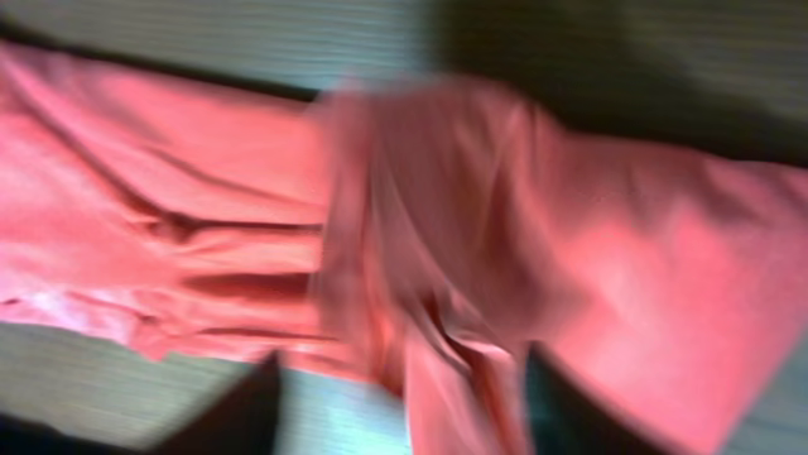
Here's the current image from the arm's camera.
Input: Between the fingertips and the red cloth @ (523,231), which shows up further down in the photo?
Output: the fingertips
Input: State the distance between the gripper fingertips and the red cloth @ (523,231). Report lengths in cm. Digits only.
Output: 10.3
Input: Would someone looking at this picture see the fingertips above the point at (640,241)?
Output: no
